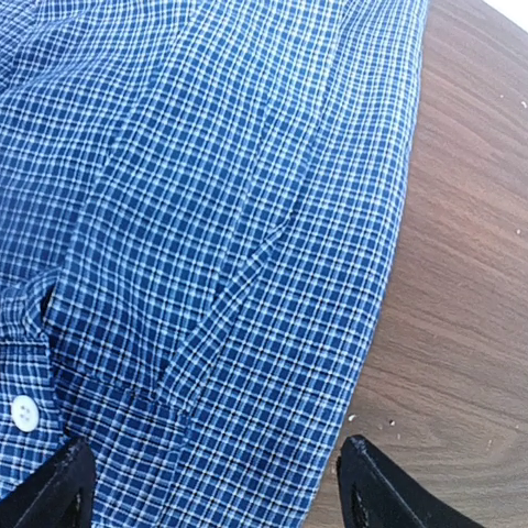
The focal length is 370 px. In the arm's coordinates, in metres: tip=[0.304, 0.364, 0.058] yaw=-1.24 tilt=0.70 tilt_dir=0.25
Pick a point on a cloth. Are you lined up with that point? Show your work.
Cloth: at (153, 189)
Where the gripper would land, going straight down: (209, 436)
Gap right in the picture ≈ -0.022 m
Gap up in the picture ≈ 0.093 m
Picture right, in the arm's axes = (cos(yaw), sin(yaw)) = (cos(-1.24), sin(-1.24)) = (0.325, -0.946)
Picture up, in the arm's axes = (-sin(yaw), cos(yaw)) = (0.946, 0.325)
Move = gap right × picture right + gap up × picture up = -0.022 × (0.325, -0.946) + 0.093 × (0.946, 0.325) = (0.081, 0.051) m
New position = tip + move = (0.304, 0.364) + (0.081, 0.051) = (0.385, 0.415) m
Length of the move = √(0.081² + 0.051²) = 0.096 m
Lined up (within 0.02 m)? 0.096 ≥ 0.02, so no
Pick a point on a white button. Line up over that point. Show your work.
White button: at (23, 409)
Where the gripper would land, going straight down: (209, 436)
Gap right in the picture ≈ -0.064 m
Gap up in the picture ≈ 0.010 m
Picture right, in the arm's axes = (cos(yaw), sin(yaw)) = (cos(-1.24), sin(-1.24)) = (0.325, -0.946)
Picture up, in the arm's axes = (-sin(yaw), cos(yaw)) = (0.946, 0.325)
Move = gap right × picture right + gap up × picture up = -0.064 × (0.325, -0.946) + 0.010 × (0.946, 0.325) = (-0.011, 0.064) m
New position = tip + move = (0.304, 0.364) + (-0.011, 0.064) = (0.293, 0.428) m
Length of the move = √((-0.011)² + 0.064²) = 0.065 m
Already lined up (within 0.02 m)? 0.065 ≥ 0.02, so no
